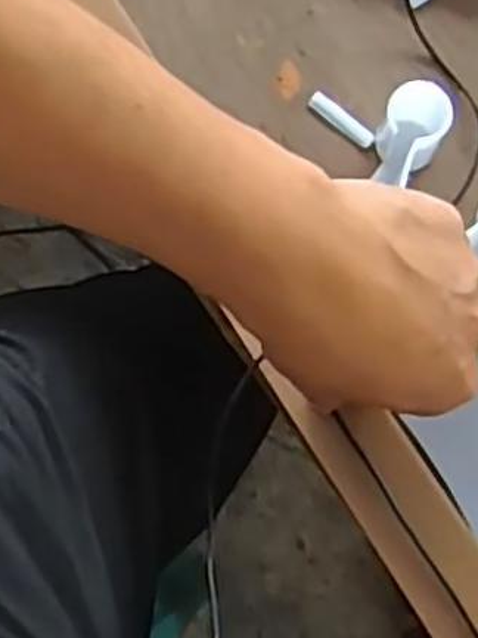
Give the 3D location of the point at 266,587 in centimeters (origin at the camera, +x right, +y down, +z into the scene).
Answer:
(3.3, 31.0, 117.3)

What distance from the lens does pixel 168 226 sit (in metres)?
0.285

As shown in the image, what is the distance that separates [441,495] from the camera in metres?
0.430

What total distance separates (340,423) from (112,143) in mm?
212

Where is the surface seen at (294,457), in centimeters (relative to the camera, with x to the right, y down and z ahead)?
(6.7, 16.2, 117.2)

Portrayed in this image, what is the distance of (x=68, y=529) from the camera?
0.433 metres

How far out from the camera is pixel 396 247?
1.112 ft

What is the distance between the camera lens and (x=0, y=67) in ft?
0.803

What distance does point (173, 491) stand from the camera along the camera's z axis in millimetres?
613

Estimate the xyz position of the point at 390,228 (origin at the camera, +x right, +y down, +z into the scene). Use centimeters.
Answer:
(5.4, -3.3, 33.9)

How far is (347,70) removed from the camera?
483 millimetres

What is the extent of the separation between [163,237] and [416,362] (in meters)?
0.111

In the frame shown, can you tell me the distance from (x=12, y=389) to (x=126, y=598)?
0.351ft

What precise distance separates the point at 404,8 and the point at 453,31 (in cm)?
2.9

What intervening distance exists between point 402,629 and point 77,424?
0.782 metres

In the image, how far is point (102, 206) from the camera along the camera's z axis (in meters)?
0.278

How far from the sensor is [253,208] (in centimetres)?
28.9
